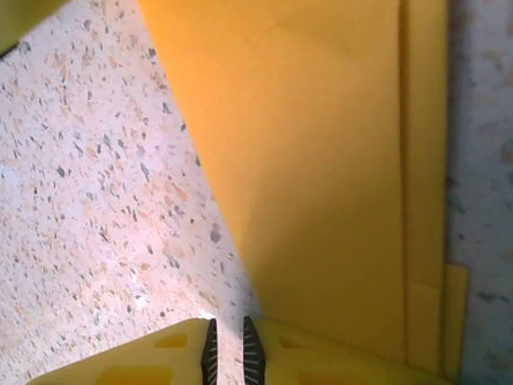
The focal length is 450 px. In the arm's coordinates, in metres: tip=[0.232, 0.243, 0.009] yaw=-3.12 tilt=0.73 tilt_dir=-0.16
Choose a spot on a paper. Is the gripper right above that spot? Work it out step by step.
Paper: at (272, 23)
Where the gripper would land: (247, 329)
Error right in the picture ≈ 0.007 m
Error up in the picture ≈ 0.062 m
Picture right, in the arm's axes = (cos(yaw), sin(yaw)) = (cos(-3.12), sin(-3.12)) = (-1.000, -0.022)
Picture up, in the arm's axes = (-sin(yaw), cos(yaw)) = (0.022, -1.000)
Move = error right × picture right + error up × picture up = 0.007 × (-1.000, -0.022) + 0.062 × (0.022, -1.000) = (-0.006, -0.062) m
Goal = tip + move = (0.232, 0.243) + (-0.006, -0.062) = (0.226, 0.181) m
Distance to move = √((-0.006)² + (-0.062)²) = 0.062 m
Lined up (within 0.02 m)? 0.062 ≥ 0.02, so no
